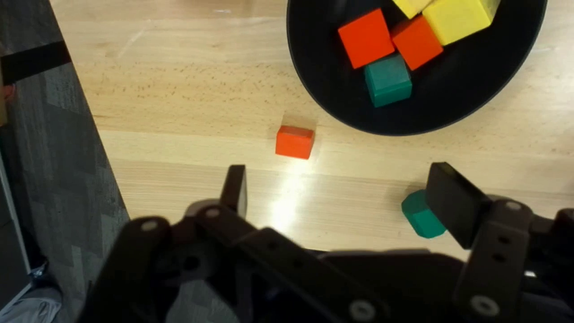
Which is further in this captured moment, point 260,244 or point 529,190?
point 529,190

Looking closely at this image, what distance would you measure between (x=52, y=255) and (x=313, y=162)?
2327 mm

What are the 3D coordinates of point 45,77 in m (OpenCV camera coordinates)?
(-1.038, -0.366, 1.409)

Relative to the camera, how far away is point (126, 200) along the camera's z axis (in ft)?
1.56

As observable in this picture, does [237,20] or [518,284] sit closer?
[518,284]

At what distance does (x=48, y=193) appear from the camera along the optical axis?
5.827 feet

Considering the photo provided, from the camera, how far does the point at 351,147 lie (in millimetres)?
361

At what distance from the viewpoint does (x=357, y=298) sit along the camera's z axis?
69 mm

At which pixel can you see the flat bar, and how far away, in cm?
(493, 275), 7.6 cm

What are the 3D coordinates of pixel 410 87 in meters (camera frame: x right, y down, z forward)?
(0.103, -0.064, 0.278)

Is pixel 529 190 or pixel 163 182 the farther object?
pixel 163 182

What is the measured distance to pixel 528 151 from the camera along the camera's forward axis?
326 mm

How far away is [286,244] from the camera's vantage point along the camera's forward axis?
3.50 inches

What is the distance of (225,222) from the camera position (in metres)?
0.11

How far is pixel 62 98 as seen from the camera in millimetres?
1445

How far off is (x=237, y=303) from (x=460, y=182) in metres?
0.10

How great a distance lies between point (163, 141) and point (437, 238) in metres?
0.36

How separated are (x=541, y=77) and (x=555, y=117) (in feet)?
0.14
